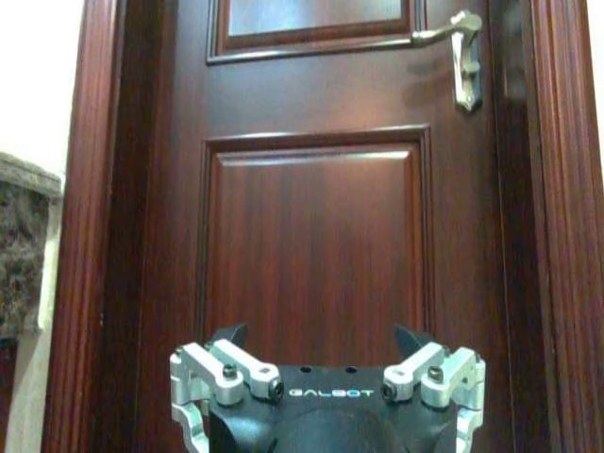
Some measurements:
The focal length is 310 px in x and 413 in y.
Operator: So how far away from us is point x=521, y=215 in this picture (inches)?
Robot: 19.1
Operator: Estimate the true distance between point x=217, y=310 and point x=380, y=149. In inches, please.
Robot: 15.4
Operator: How far away from the viewer does point x=78, y=58 sit (inches)?
Robot: 21.9
Operator: How far off is point x=217, y=310 from whoever took this picture (inches)?
Robot: 23.5
Operator: Guess how far point x=393, y=262 is from the lens. In inches, please.
Robot: 22.1
Operator: Report the depth value at point x=482, y=435. In inches, please.
Robot: 19.6
